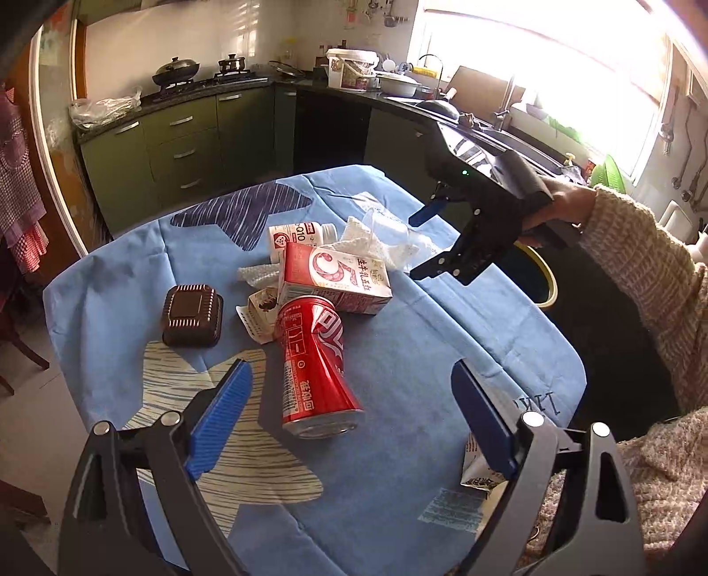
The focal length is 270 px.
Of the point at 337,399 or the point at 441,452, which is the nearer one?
the point at 337,399

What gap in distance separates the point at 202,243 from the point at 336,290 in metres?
0.225

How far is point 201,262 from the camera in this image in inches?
12.69

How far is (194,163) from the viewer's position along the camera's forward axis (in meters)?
1.362

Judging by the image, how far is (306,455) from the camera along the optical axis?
0.198m

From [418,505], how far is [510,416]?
174 mm

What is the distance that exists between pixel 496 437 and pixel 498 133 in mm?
1281

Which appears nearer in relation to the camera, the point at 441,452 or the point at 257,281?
the point at 441,452

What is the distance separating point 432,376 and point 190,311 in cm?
25.6

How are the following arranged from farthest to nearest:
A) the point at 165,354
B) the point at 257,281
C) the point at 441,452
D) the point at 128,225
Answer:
the point at 128,225 > the point at 257,281 > the point at 165,354 > the point at 441,452

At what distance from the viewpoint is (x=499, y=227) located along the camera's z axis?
21.1cm

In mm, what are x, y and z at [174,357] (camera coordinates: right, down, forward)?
(-184, 69, 233)

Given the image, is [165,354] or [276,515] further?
[165,354]

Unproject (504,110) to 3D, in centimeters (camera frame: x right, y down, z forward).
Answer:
(67.5, -79.2, 86.0)

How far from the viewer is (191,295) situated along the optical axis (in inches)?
9.96

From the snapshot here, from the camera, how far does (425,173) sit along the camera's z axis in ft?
3.093

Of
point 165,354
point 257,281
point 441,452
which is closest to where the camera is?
point 441,452

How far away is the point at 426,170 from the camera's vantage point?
0.197 metres

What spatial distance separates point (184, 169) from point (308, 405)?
1.758 meters

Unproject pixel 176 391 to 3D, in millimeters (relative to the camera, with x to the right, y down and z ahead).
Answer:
(-169, 98, 211)

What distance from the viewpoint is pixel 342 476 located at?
189mm

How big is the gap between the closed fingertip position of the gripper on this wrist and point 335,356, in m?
0.097

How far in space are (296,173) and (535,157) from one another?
1.373 m

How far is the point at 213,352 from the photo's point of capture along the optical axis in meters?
0.247

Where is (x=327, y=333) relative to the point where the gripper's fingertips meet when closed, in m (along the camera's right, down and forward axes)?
(-0.019, 0.000, 0.090)

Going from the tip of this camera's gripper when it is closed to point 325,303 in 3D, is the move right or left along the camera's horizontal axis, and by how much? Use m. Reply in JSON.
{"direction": "left", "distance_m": 0.022}

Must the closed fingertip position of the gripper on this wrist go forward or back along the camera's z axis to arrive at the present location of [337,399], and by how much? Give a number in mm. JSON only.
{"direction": "forward", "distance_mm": 46}
